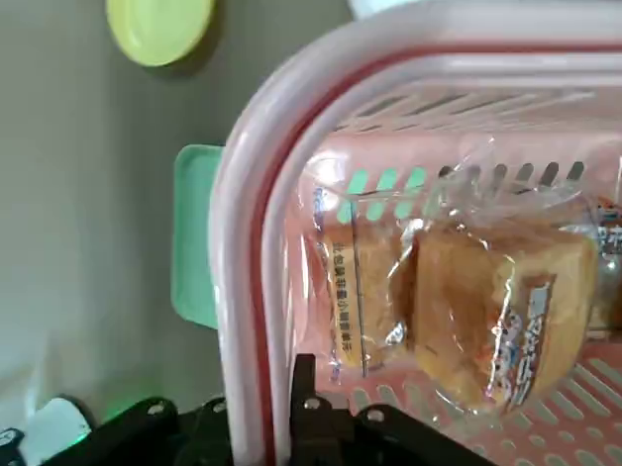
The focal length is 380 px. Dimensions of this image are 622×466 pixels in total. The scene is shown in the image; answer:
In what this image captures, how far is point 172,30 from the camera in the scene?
1.774 ft

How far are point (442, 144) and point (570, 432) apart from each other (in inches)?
6.51

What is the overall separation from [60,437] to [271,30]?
2.671ft

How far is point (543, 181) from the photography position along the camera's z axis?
0.225 m

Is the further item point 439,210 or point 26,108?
point 26,108

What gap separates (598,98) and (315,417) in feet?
0.354

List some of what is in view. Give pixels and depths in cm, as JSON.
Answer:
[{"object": "bread packs", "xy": [462, 315], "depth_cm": 22.6}]

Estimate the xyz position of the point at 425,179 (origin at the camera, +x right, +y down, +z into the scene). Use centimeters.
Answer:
(6.9, -3.2, 23.0)

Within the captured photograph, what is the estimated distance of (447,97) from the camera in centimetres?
8.6

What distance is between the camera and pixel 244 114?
0.073 m

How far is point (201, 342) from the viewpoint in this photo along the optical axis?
0.599 m

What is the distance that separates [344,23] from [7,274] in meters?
0.819

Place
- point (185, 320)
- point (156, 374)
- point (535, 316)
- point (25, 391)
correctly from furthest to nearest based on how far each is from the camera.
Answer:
point (25, 391) → point (156, 374) → point (185, 320) → point (535, 316)

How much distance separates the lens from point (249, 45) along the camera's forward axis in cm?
50.2

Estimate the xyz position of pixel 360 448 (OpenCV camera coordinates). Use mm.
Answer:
(13, 56, 98)

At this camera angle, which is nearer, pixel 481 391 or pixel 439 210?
pixel 481 391

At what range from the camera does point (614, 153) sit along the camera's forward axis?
0.217 meters

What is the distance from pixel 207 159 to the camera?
0.545 m
